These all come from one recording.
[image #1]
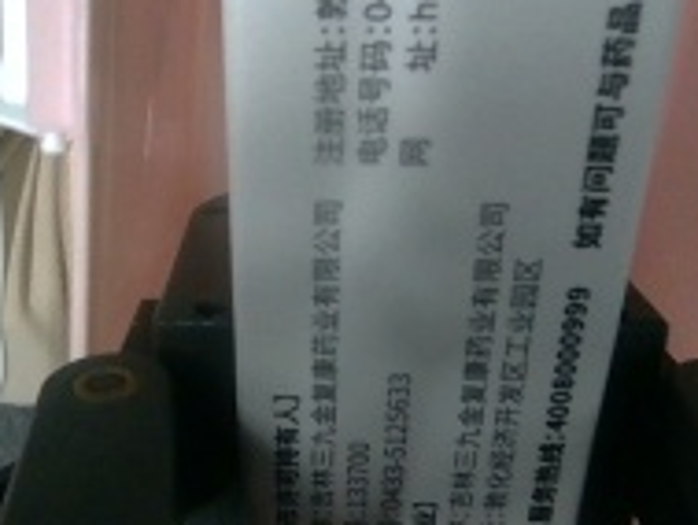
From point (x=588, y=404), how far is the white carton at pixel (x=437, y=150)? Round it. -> 1 inch
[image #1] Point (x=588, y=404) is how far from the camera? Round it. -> 3 inches
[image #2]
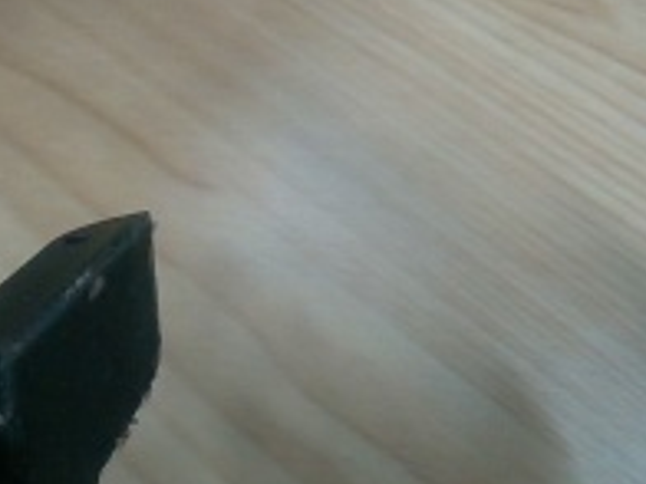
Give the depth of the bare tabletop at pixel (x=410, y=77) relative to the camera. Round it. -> 6 inches
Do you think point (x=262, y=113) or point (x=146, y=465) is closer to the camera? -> point (x=146, y=465)
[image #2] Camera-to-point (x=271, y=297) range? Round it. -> 5 inches
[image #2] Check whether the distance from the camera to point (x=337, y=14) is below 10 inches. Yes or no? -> yes
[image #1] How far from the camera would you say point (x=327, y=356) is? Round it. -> 3 inches
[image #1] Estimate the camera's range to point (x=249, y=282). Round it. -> 3 inches
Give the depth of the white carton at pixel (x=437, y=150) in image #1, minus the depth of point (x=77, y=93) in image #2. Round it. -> -3 inches
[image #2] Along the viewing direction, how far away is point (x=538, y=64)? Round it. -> 6 inches
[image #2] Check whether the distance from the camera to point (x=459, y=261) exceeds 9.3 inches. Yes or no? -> no
